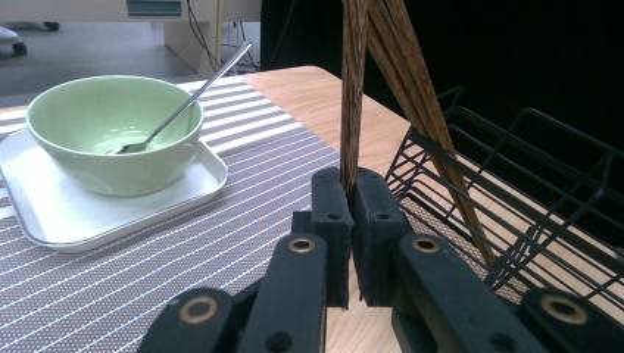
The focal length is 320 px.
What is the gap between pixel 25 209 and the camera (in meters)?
0.23

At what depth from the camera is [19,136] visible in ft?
0.91

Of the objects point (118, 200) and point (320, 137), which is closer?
point (118, 200)

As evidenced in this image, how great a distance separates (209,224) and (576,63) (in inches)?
34.01

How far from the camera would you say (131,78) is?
294 millimetres

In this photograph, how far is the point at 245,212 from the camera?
0.29 metres

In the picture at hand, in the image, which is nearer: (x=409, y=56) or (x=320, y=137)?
(x=409, y=56)

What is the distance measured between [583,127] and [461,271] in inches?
36.79

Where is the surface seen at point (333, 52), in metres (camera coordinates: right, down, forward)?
(0.084, -0.504, 1.291)

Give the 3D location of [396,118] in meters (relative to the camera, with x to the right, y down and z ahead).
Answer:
(0.135, -0.094, 0.513)

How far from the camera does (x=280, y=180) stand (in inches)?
13.18

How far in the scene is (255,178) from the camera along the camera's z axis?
1.078 ft

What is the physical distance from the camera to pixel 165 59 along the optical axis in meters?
1.78

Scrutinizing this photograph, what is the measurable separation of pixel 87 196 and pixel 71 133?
0.06m

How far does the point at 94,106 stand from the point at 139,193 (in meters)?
0.09

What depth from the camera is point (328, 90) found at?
1.758 feet

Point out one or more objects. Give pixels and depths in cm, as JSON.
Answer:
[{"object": "white tray", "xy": [44, 214], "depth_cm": 24.1}]

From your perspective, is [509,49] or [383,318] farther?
[509,49]
